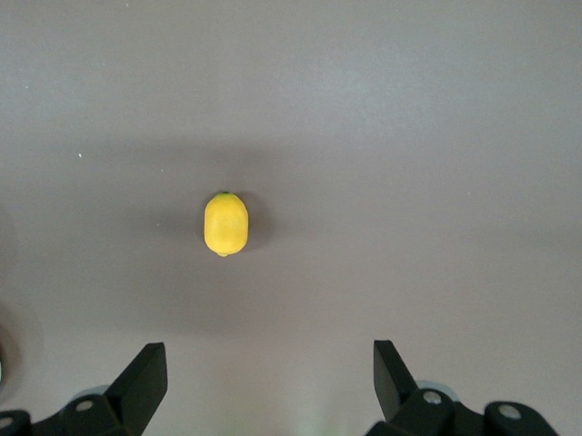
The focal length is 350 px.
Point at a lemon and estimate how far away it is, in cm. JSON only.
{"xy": [225, 213], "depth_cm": 46.7}
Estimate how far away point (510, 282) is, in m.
0.55
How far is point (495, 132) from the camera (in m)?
0.48
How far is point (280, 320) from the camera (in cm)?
57.5
